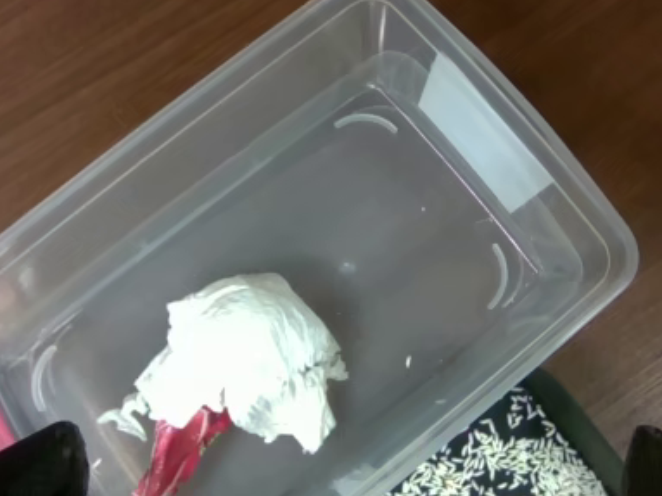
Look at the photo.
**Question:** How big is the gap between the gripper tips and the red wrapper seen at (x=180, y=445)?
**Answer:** About 9.3 inches.

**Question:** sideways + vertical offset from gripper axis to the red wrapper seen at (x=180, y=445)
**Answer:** 3.7 inches left, then 6.0 inches down.

